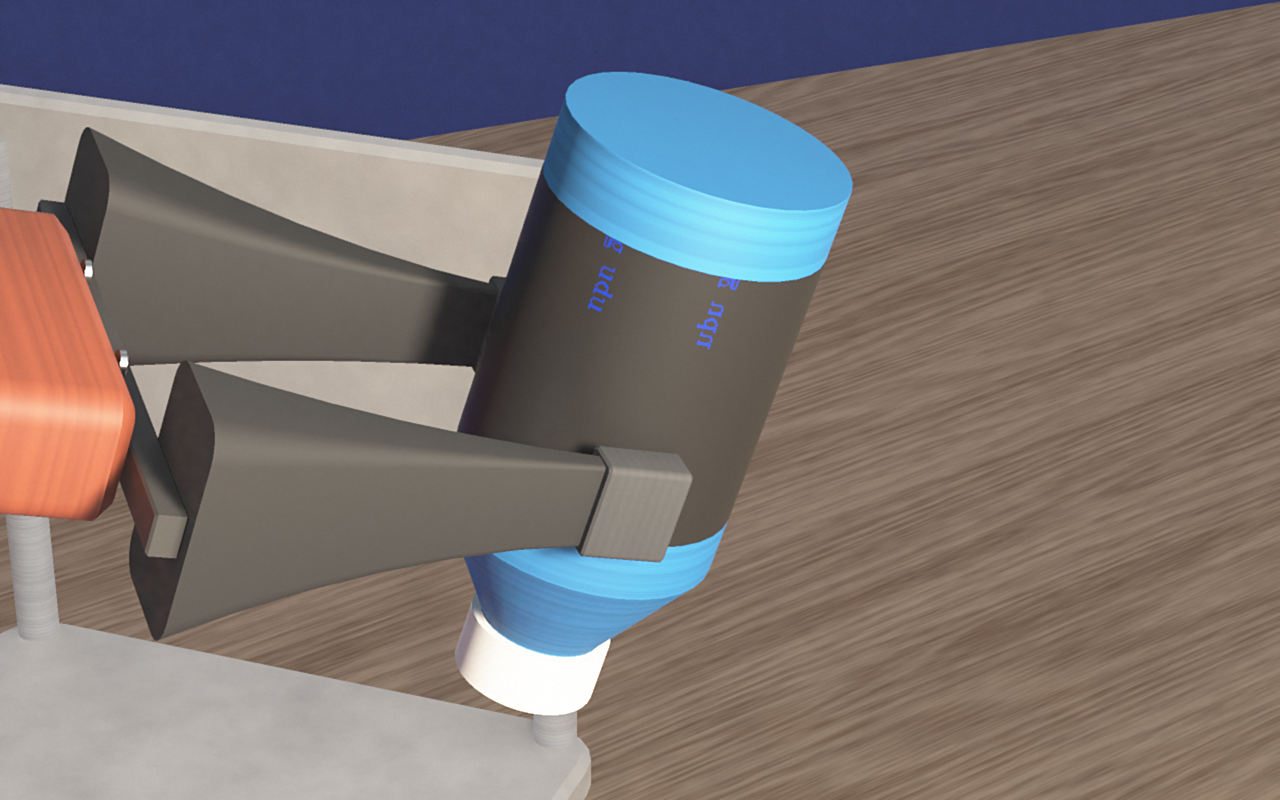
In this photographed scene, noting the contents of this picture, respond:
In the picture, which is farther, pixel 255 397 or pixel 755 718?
pixel 755 718

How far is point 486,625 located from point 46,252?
0.121 meters

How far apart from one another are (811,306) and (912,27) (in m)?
0.938

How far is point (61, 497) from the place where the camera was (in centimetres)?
49.4

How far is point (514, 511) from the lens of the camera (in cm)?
52.8

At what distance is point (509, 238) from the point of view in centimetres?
169.5

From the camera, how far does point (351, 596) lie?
2.913 metres

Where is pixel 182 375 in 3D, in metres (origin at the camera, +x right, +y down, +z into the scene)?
(-0.079, -0.004, 0.493)

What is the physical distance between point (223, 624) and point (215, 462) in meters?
2.423

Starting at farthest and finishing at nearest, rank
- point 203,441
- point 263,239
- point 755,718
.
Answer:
point 755,718 > point 263,239 > point 203,441

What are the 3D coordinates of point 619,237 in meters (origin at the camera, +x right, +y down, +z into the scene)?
(-0.004, -0.030, 0.529)

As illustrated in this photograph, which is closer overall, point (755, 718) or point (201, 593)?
point (201, 593)

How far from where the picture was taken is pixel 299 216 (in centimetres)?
174.0

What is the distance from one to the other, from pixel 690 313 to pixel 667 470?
30 millimetres

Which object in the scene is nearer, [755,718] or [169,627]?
[169,627]

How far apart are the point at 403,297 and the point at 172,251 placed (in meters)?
0.050

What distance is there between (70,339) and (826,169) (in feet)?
0.488

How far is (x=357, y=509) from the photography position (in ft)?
1.652

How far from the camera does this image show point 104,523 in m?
3.050

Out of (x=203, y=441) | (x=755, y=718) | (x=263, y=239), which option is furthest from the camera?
(x=755, y=718)

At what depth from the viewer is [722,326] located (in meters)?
0.535

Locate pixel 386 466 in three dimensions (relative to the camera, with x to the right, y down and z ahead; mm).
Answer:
(-45, 12, 502)

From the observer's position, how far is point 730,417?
548 millimetres
